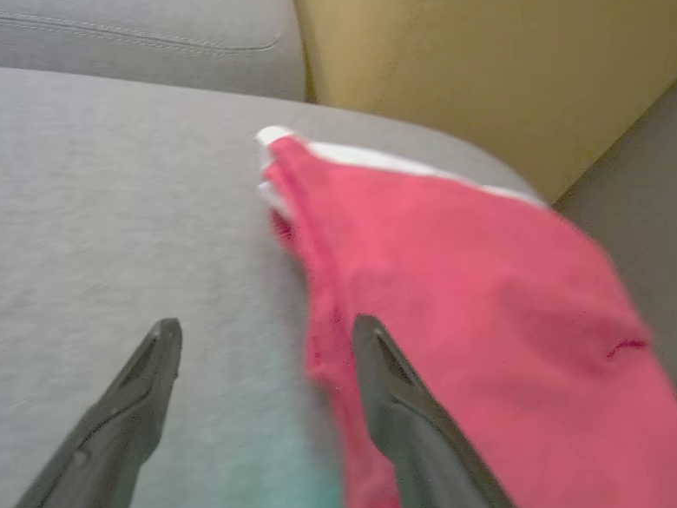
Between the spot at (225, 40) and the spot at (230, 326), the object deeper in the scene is the spot at (225, 40).
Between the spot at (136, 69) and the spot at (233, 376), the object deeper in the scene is the spot at (136, 69).
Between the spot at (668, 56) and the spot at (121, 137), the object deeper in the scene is the spot at (668, 56).
